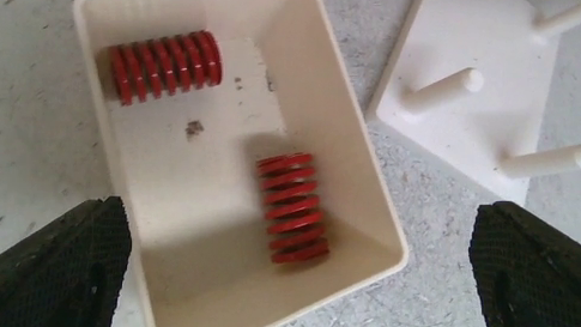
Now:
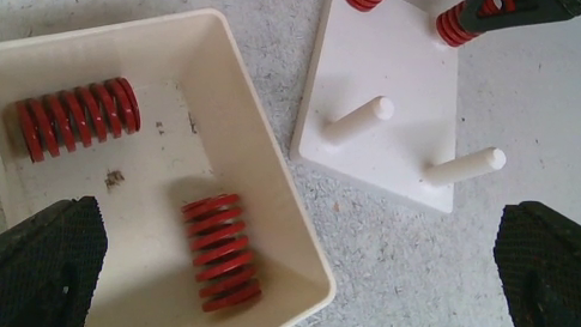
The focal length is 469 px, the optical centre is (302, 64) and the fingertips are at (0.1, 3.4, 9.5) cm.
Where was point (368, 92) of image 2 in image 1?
[451, 66]
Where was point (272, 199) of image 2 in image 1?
[346, 161]
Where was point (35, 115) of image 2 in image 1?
[127, 61]
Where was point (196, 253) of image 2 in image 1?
[268, 207]
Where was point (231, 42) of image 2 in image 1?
[318, 3]
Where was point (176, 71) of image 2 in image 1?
[258, 28]
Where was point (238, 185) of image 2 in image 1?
[312, 145]
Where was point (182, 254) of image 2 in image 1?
[254, 206]
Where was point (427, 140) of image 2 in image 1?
[508, 129]
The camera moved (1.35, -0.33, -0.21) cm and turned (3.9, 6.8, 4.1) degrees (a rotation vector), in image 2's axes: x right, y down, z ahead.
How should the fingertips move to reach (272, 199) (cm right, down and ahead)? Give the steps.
Same point in image 1: (346, 161)
Lens distortion: small
Corrected for the turn = (346, 161) rotated by (-3.9, -6.8, -4.1) degrees = (299, 193)
Shift in x = 299 - 272 = 27 px
Pixels from centre = 299 - 302 = -3 px
Depth = (focal length * move right - pixels from centre * move ahead) / shift = (469 * 1.35 - (-3) * (-0.21)) / 27 = (633.15 - 0.63) / 27 = 632.52 / 27 = 23.4 cm
Right of the camera = (x - centre x) * depth / focal length = (272 - 302) * 23.4 / 469 = -1.5 cm
Down from the camera = (y - centre y) * depth / focal length = (199 - 64) * 23.4 / 469 = 6.7 cm
Offset = (right, down, depth) - fingertips = (-1.5, 6.7, 23.4) - (0.1, 3.4, 9.5) = (-1.6, 3.3, 13.9) cm
Between the fingers? no
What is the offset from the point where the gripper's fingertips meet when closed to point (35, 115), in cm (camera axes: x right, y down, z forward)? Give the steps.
Same point in image 1: (127, 61)
Lens distortion: small, but the parallax is too slight for a reliable depth
Depth by eye: about 21.3 cm
Right of the camera: about -12.3 cm
Down from the camera: about 2.3 cm
Offset = (right, down, depth) - fingertips = (-12.3, 2.3, 21.3) - (0.1, 3.4, 9.5) = (-12.4, -1.1, 11.8) cm
Between the fingers? no
